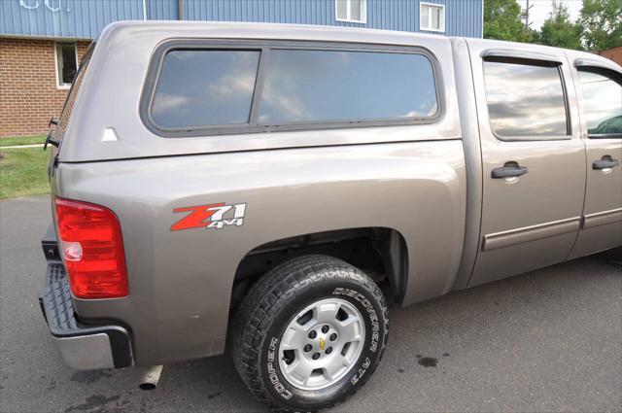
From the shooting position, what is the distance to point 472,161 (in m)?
2.77

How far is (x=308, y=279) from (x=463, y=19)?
1924 cm

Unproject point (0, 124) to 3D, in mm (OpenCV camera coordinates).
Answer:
(-8298, -2182, 13289)

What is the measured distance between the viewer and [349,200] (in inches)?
93.6

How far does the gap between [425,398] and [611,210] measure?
82.2 inches

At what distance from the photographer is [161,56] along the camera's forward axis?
2150mm

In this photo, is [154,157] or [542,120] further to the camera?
[542,120]

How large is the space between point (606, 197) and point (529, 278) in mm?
993

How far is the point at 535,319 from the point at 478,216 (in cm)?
116

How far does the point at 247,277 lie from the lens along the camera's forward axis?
2.58 m

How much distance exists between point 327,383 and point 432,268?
85 centimetres

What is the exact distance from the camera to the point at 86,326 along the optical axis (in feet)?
6.82

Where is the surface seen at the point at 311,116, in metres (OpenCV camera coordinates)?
(0.00, -0.44, 2.42)

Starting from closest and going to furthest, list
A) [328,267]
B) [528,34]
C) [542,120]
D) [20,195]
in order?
[328,267] < [542,120] < [20,195] < [528,34]

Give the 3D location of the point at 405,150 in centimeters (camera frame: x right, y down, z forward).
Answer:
(50, -29, 260)

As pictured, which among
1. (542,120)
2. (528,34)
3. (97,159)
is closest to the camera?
(97,159)

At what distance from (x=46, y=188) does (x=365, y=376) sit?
7.94 m

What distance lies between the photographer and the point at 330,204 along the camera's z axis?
91.8 inches

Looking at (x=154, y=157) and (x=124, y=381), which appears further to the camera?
(x=124, y=381)

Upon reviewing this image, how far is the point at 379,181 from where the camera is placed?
245 centimetres

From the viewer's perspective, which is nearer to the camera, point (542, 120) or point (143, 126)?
point (143, 126)

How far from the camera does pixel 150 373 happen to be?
2.83 metres

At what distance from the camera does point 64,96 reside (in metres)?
13.9
